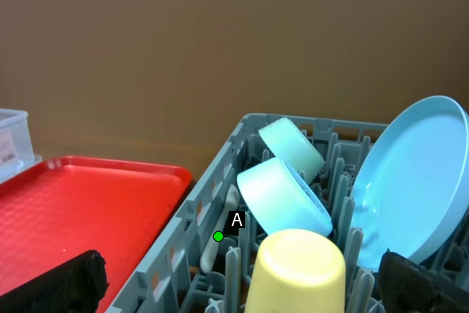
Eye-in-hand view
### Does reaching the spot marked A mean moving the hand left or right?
left

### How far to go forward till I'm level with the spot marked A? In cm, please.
20.1

